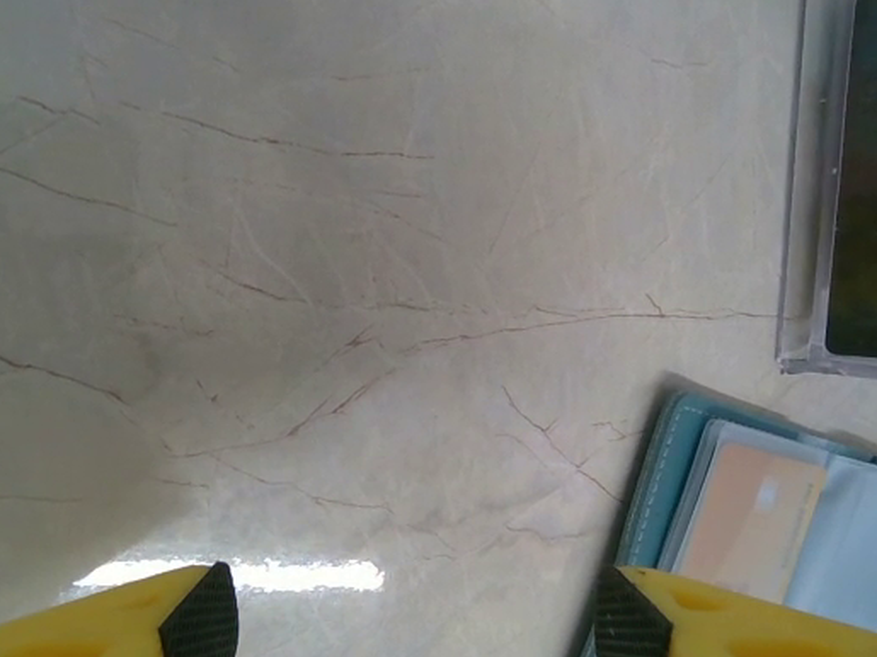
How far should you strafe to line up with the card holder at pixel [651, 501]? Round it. Right: 6cm.
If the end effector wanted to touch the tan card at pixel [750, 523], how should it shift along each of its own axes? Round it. Right: 9cm, down: 4cm, forward: 7cm.
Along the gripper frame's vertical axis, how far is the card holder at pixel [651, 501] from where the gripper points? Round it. Down: 3cm.
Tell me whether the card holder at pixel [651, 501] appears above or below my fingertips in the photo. Above.
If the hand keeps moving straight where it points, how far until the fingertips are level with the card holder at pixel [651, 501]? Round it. Approximately 6cm.
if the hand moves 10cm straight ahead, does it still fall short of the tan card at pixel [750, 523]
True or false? False.
